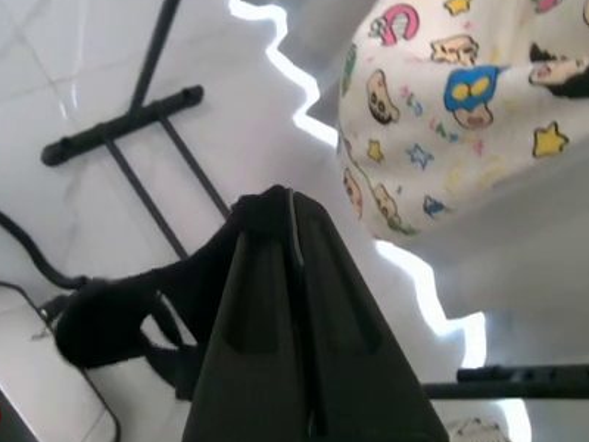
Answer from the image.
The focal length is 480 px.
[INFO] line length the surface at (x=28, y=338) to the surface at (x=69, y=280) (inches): 10
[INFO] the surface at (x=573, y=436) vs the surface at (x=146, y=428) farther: surface at (x=573, y=436)
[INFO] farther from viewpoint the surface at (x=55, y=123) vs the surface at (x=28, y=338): surface at (x=55, y=123)
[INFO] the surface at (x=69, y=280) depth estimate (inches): 33
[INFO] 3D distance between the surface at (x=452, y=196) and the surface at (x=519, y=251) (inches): 32
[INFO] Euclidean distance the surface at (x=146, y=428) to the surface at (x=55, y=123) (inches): 25
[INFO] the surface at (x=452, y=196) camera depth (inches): 16
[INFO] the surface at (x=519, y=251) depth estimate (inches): 44
